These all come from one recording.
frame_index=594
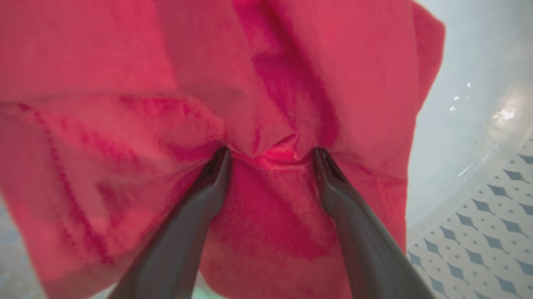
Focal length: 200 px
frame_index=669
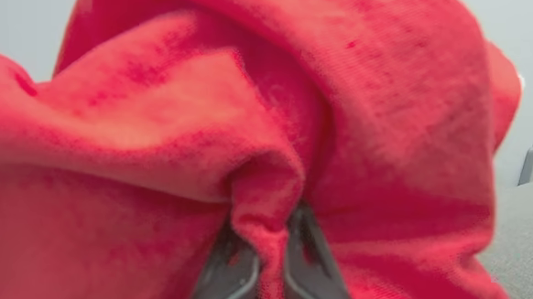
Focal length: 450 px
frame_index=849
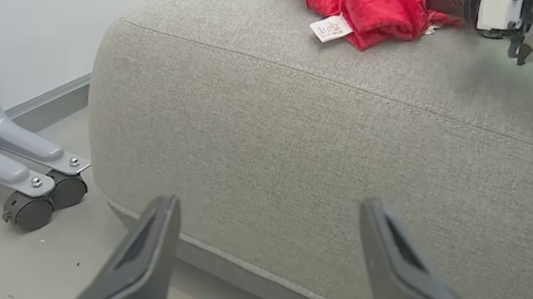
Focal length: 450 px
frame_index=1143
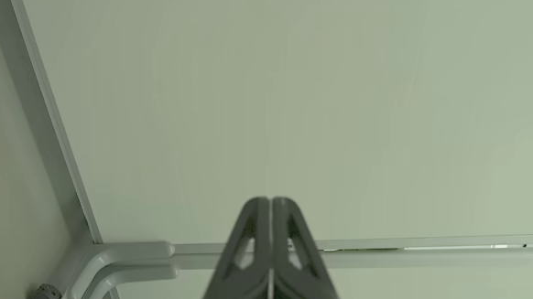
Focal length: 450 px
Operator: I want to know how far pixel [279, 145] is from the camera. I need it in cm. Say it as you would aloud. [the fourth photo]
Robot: eighty-five centimetres
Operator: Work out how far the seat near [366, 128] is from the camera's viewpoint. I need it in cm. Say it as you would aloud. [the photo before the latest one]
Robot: thirty-six centimetres
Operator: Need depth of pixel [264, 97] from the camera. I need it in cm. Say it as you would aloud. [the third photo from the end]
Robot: nine centimetres
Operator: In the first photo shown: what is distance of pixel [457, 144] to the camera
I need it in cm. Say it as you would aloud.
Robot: twelve centimetres
